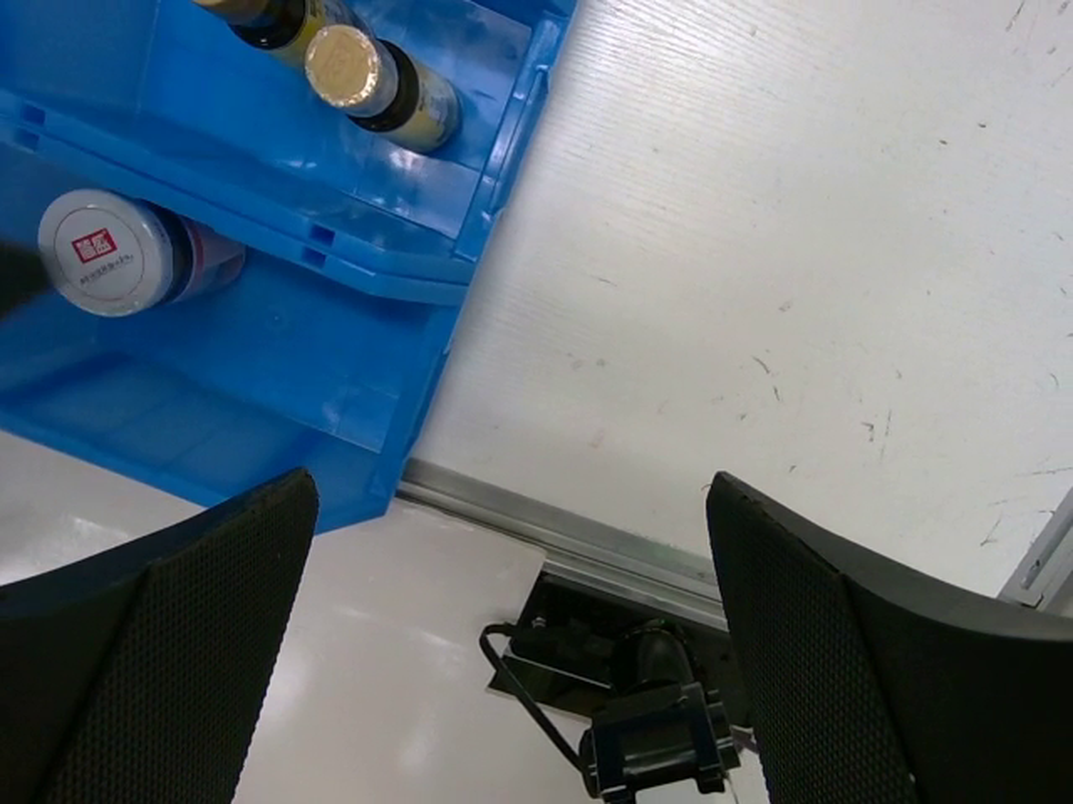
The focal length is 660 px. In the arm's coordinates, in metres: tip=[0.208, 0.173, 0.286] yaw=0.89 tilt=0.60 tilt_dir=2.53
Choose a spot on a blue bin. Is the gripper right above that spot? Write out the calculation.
Blue bin: pixel (307, 364)
Where the gripper would land: (550, 314)
Offset right in the picture: about -0.158 m
Offset up in the picture: about -0.034 m
Picture right, in the arm's axes = (cos(yaw), sin(yaw)) = (cos(0.89), sin(0.89)) = (0.629, 0.777)
Picture up, in the arm's axes = (-sin(yaw), cos(yaw)) = (-0.777, 0.629)
Move = offset right * picture right + offset up * picture up = -0.158 * (0.629, 0.777) + (-0.034) * (-0.777, 0.629) = (-0.073, -0.144) m
New position = tip + move = (0.208, 0.173) + (-0.073, -0.144) = (0.135, 0.029) m
Length of the move = sqrt((-0.073)^2 + (-0.144)^2) = 0.161 m
Lined up (within 0.02 m)? 0.161 >= 0.02, so no
